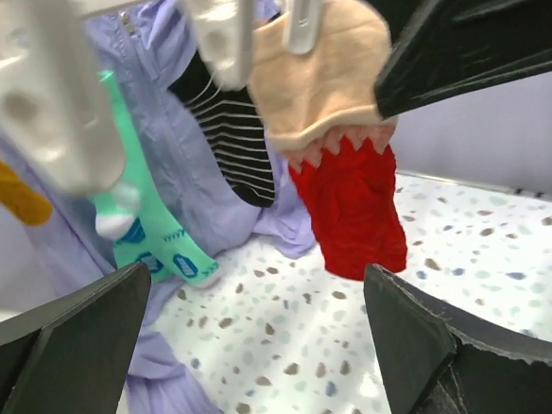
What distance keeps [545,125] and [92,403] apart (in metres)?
0.685

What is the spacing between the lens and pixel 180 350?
53.7 cm

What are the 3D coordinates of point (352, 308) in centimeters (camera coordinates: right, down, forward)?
(10.9, 14.6, 52.7)

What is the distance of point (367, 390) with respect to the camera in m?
0.442

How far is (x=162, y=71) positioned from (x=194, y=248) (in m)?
0.267

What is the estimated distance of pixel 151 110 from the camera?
49.2cm

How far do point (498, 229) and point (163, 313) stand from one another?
1.796 feet

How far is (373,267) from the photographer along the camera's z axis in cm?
13.7

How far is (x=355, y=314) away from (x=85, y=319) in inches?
18.48

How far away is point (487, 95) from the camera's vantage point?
1.905ft

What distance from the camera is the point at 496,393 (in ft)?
0.201

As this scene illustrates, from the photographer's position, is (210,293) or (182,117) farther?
(210,293)

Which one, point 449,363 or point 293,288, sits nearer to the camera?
point 449,363

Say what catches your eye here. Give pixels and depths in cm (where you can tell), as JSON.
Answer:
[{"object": "red sock", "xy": [349, 198]}, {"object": "teal sock", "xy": [146, 227], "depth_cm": 55.3}, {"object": "striped sock", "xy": [237, 142]}, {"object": "lavender shirt", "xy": [167, 96]}]

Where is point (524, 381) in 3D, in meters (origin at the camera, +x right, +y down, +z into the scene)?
(0.038, 0.026, 0.055)

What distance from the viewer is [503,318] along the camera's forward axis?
18.47 inches

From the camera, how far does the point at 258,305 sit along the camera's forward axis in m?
0.565
